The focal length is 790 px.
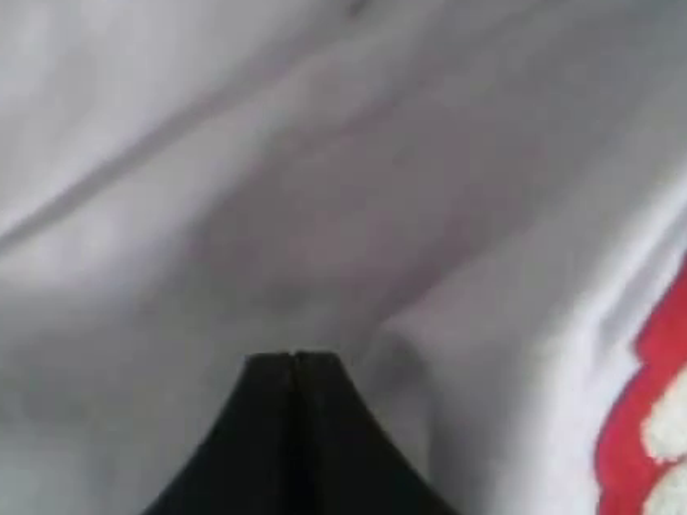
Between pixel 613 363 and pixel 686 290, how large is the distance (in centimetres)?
1.7

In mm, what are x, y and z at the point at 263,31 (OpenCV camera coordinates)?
(-11, -31, 107)

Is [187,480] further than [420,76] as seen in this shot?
No

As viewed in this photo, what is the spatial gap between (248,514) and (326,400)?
0.083 ft

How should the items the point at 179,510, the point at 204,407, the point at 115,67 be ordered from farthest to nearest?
the point at 204,407, the point at 115,67, the point at 179,510

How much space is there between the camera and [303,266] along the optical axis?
0.408ft

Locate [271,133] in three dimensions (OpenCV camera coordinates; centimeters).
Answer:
(-1.0, -1.8, 11.4)

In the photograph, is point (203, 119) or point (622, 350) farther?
point (622, 350)

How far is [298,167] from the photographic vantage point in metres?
0.118

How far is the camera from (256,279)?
0.123 meters

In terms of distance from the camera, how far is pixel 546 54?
0.118m

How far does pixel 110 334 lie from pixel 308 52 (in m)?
0.051

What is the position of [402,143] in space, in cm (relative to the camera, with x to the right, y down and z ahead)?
(0.9, -1.7, 12.1)

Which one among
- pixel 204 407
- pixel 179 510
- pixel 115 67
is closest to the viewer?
pixel 179 510

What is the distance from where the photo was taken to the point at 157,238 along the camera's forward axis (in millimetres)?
115

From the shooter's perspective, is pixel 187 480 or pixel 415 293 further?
pixel 415 293

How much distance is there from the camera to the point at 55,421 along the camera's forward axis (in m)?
0.121

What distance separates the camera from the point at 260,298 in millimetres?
125

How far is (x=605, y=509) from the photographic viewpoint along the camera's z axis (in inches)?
6.23

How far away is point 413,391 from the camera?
0.131m

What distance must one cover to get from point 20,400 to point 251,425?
4.4 centimetres

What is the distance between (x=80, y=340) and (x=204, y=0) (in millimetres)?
53

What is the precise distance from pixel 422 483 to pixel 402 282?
0.156 ft
